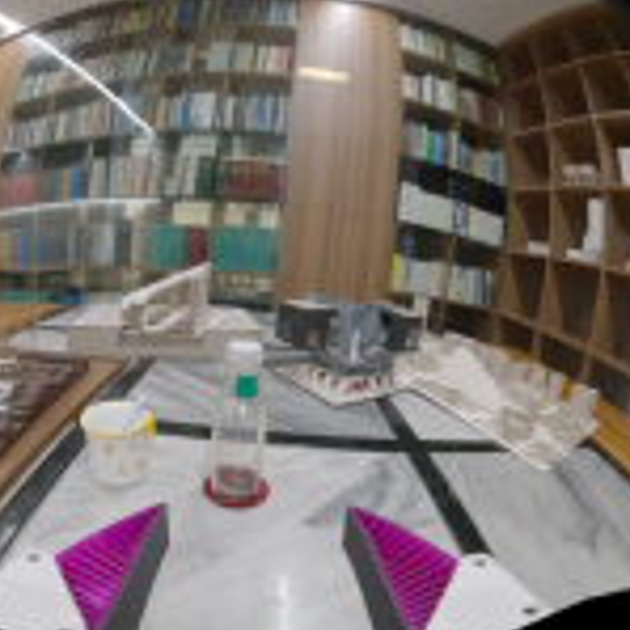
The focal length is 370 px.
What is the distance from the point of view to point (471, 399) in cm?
91.2

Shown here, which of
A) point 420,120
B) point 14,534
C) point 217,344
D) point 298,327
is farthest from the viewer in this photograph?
point 420,120

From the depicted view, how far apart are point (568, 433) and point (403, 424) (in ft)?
1.685

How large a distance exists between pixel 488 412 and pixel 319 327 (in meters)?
0.489

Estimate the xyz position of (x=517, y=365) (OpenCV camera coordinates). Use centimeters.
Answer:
(70.4, 14.3, 112.2)

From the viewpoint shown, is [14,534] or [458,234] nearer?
[14,534]

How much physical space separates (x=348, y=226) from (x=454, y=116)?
130.3 cm

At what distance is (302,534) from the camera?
0.387m

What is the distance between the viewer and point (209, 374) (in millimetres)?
876

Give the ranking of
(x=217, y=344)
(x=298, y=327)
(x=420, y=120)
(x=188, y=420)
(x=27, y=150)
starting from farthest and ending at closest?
(x=420, y=120)
(x=27, y=150)
(x=217, y=344)
(x=298, y=327)
(x=188, y=420)

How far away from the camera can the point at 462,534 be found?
411mm

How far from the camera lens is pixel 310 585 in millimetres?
309

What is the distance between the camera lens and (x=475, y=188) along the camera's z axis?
114.03 inches

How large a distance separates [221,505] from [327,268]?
6.900ft

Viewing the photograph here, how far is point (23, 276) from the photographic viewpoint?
220.5 cm

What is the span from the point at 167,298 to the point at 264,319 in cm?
66.3

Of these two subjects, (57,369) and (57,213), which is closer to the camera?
(57,369)

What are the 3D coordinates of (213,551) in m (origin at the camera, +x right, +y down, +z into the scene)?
(-0.105, 0.259, 0.335)

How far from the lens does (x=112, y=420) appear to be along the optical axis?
44.8 cm

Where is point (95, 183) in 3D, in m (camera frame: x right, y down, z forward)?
(-1.473, -0.987, 2.144)

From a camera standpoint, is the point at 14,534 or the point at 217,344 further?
the point at 217,344

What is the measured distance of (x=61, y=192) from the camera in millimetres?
2105

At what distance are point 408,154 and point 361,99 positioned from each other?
0.503 metres
